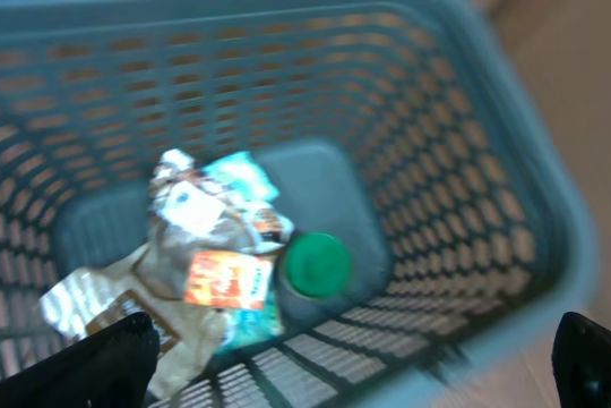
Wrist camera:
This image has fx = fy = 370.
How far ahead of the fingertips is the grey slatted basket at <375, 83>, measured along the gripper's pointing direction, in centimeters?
About 34.0 cm.
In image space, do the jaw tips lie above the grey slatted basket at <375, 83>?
No.
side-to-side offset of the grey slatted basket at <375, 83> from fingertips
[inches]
1.6 in right.
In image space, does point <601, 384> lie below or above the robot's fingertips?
Below.
